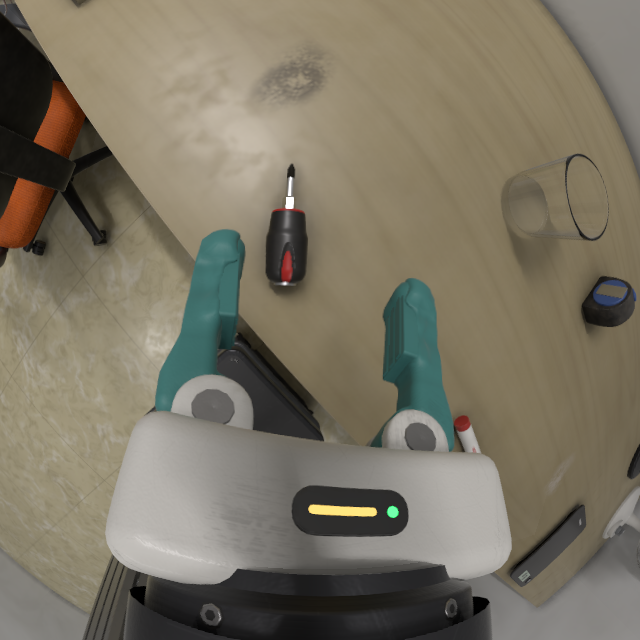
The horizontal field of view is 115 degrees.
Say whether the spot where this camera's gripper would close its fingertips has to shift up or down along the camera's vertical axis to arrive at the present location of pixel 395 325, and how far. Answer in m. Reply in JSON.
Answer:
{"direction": "down", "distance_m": 0.019}

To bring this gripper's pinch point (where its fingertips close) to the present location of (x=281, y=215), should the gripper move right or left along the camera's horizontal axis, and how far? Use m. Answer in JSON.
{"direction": "left", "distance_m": 0.028}

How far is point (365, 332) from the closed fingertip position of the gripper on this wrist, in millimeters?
160

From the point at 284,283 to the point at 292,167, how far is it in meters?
0.093

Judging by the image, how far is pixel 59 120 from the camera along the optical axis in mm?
432

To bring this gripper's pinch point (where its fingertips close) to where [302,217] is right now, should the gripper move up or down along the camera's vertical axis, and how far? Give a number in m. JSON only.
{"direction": "up", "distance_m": 0.059}

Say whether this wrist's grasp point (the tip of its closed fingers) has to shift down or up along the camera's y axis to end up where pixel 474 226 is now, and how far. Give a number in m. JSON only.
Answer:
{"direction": "up", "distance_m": 0.075}

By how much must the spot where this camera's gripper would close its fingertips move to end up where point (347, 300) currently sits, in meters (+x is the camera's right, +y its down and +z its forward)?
(0.023, 0.000, 0.144)

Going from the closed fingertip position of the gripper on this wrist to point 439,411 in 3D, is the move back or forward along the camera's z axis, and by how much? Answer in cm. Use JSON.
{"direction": "back", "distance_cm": 3.9}

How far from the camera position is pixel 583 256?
0.315 m

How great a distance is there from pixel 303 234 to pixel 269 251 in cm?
2.8

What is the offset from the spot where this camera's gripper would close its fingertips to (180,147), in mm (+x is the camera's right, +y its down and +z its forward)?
(-114, -125, 95)

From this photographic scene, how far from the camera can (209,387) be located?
66mm

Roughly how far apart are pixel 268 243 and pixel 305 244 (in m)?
0.027

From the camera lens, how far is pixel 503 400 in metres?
0.323

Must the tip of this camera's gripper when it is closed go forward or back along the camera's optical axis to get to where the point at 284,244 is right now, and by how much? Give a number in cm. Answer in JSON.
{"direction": "forward", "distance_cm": 9.7}

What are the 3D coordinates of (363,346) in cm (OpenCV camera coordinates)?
(3.8, 2.3, 27.6)

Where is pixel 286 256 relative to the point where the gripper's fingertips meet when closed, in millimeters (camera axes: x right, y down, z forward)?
(-24, -29, 100)

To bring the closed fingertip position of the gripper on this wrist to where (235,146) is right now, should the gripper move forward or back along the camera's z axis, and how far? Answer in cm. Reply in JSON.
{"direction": "forward", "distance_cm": 10.4}

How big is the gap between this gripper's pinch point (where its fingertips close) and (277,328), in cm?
14.4
